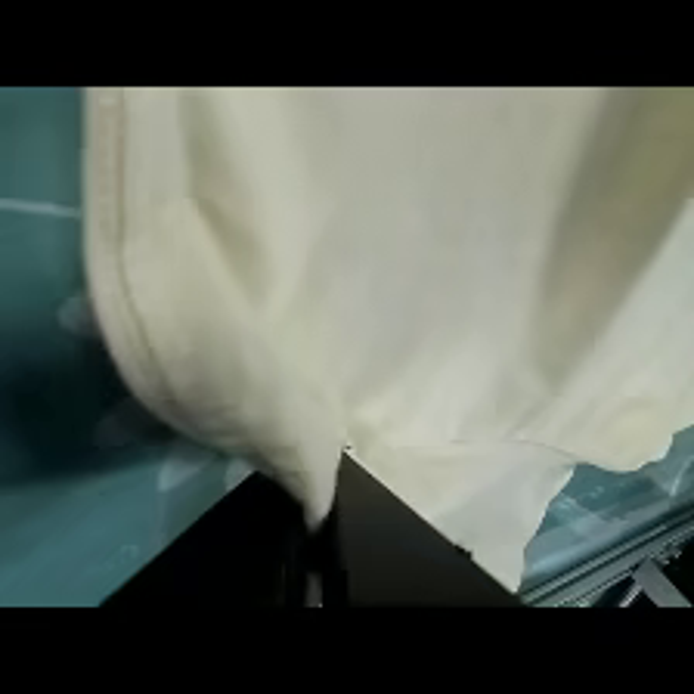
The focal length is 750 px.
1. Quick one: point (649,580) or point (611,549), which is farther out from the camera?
Between point (649,580) and point (611,549), the one that lies farther from the camera is point (649,580).
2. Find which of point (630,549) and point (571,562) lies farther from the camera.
Of point (630,549) and point (571,562), the more remote from the camera is point (630,549).
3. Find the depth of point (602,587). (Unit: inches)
Along the camera's viewing axis, point (602,587) is 20.7 inches out.
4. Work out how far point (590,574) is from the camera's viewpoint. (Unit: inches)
Measured from the camera, point (590,574) is 19.1 inches away.
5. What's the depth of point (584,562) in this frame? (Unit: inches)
The camera is separated from point (584,562) by 18.2 inches.
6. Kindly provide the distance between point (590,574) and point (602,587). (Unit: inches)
From point (590,574) to point (602,587) it is 2.0 inches.
